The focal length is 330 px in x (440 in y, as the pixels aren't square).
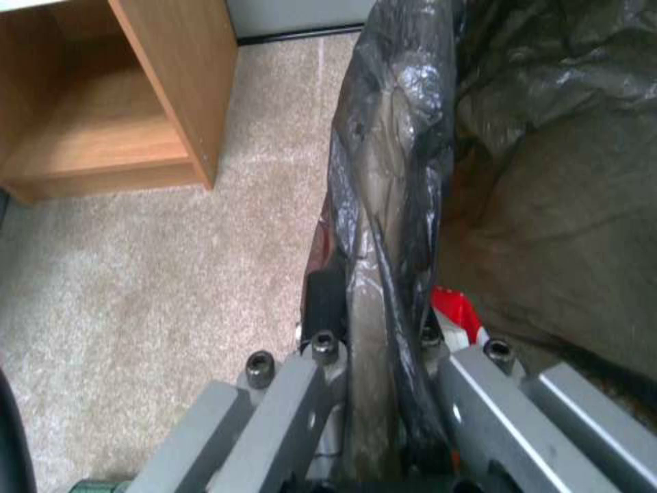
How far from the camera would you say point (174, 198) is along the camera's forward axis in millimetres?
650

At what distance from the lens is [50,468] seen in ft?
1.567

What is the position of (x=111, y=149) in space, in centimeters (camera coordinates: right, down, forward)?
(-41.0, -14.5, 62.6)

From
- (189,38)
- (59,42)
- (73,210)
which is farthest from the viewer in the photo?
(59,42)

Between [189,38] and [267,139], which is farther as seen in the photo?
[267,139]

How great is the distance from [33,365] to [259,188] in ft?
1.412

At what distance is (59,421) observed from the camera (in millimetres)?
502

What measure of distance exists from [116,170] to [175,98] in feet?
0.618

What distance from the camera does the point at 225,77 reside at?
2.334ft

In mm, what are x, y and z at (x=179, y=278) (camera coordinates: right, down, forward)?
(-261, 35, 583)

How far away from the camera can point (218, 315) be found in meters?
0.548

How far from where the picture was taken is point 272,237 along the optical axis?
59.3 cm

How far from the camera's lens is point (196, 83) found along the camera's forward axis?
594 millimetres

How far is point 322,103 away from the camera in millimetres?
706

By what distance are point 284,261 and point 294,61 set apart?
387 millimetres

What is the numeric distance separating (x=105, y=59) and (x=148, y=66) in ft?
1.246

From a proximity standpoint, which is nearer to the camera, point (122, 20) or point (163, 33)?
point (122, 20)

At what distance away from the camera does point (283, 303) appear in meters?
0.544

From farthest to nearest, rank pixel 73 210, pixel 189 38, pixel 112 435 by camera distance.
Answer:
pixel 73 210, pixel 189 38, pixel 112 435

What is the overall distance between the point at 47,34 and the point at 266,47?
1.564ft

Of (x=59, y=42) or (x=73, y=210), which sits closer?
(x=73, y=210)

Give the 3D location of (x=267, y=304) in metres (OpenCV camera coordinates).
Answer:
(-0.100, 0.064, 0.546)

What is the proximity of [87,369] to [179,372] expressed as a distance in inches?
6.15
